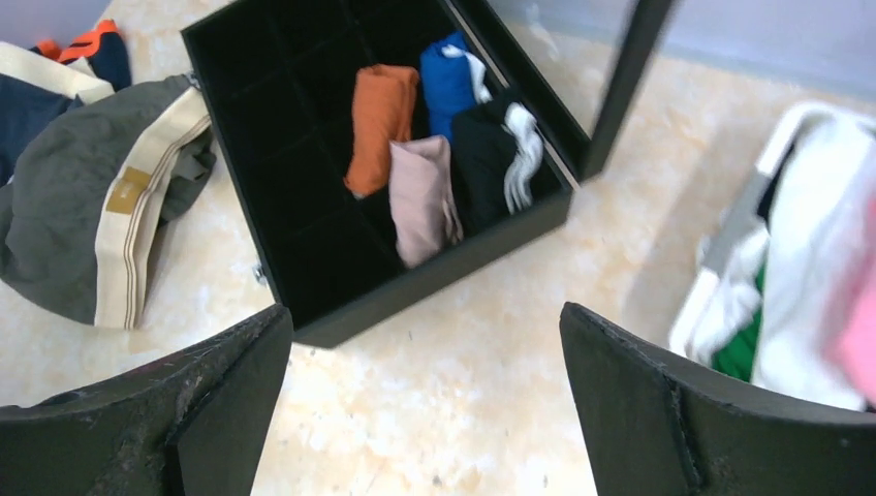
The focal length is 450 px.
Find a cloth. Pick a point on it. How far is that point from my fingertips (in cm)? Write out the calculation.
Where the fingertips would meet: at (426, 312), depth ≈ 14.9 cm
Cloth: at (384, 95), depth ≈ 37.4 cm
Ahead = object depth - fingertip depth = 37.4 - 14.9 = 22.5 cm
Right of the fingertips ≈ -4.1 cm
Down from the fingertips ≈ -15.1 cm
Distance = √(ahead² + right² + down²) = √(22.5² + (-4.1)² + (-15.1)²) = 27.4 cm
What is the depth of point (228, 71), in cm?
46.5
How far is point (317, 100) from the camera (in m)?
0.431
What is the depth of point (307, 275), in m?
0.380
